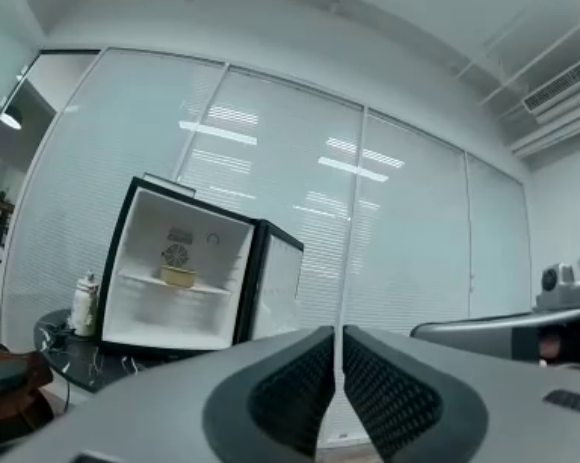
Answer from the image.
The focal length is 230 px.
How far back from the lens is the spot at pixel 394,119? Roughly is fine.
1.6 m
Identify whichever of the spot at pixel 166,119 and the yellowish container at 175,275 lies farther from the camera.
The spot at pixel 166,119
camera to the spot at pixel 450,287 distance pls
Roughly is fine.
1.4 m
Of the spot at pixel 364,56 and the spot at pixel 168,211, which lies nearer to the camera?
The spot at pixel 168,211
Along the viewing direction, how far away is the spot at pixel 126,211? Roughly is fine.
0.6 m
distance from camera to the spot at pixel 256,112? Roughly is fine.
1.4 m
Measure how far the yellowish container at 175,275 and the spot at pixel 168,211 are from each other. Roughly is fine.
0.2 m
